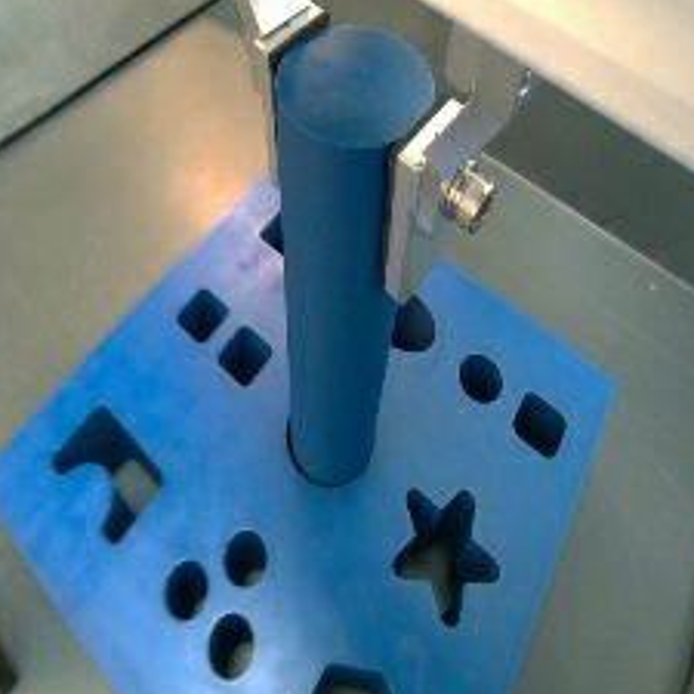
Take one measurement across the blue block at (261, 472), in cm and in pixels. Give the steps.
Physical size: about 24.1 cm
Opposite edges: (65, 382), (542, 601)
Apparent size = sqrt((542 - 65)^2 + (601 - 382)^2) = 525 px
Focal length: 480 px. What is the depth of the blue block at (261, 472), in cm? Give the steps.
Depth = focal length * physical size / apparent size = 480 * 24.1 / 525 = 22.0 cm
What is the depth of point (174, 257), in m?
0.354
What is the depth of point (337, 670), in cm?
19.7
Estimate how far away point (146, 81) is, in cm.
45.1
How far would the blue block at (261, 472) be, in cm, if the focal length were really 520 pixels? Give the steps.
Depth = focal length * physical size / apparent size = 520 * 24.1 / 525 = 23.9 cm
